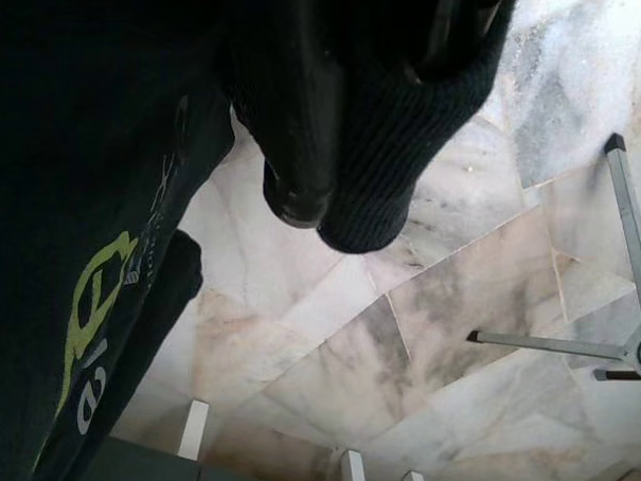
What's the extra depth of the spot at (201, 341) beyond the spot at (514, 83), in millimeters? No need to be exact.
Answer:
165 millimetres.
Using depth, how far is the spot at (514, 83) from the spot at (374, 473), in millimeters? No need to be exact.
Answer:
919 millimetres.
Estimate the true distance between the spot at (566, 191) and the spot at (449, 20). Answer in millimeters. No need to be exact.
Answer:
813 millimetres.
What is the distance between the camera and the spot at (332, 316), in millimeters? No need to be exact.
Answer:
840 millimetres.
